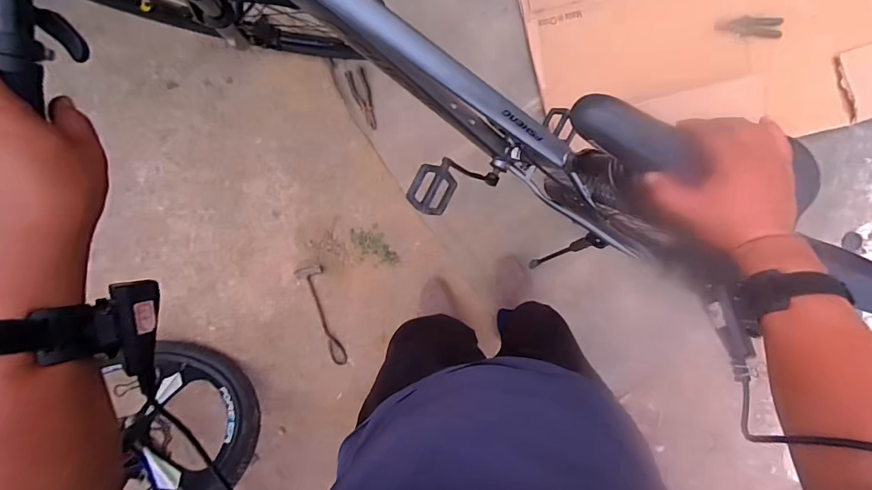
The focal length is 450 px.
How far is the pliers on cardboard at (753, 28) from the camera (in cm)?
122.9
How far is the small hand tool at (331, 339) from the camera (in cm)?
130.4
